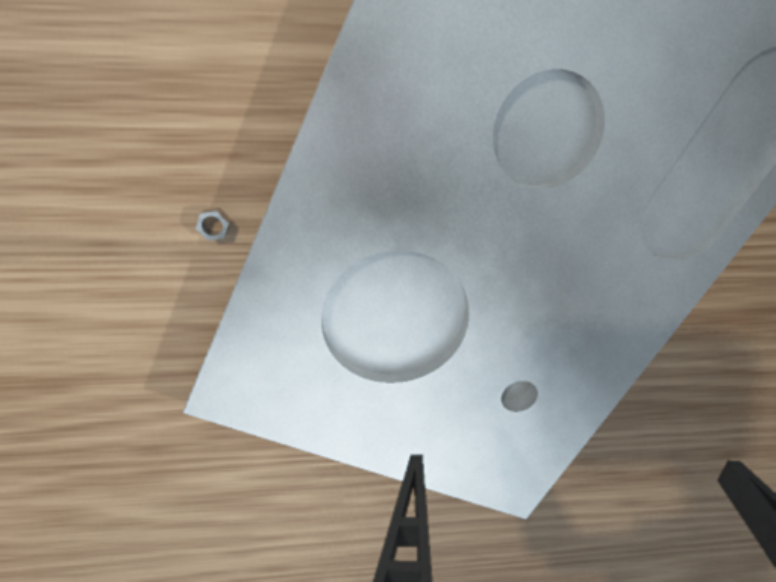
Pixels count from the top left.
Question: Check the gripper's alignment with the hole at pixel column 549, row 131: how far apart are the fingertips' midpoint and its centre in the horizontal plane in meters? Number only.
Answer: 0.063

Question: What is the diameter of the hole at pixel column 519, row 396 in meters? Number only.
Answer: 0.015

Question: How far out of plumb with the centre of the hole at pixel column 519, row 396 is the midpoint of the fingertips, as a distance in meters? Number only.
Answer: 0.047

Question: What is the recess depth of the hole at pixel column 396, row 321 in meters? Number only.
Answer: 0.006

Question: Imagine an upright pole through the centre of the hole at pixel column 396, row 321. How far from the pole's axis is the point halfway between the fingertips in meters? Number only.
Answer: 0.030

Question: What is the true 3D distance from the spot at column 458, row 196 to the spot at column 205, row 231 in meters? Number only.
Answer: 0.086

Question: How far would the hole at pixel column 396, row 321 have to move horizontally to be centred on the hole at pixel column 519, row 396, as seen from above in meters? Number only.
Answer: 0.062

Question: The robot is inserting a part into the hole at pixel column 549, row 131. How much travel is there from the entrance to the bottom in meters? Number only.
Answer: 0.006

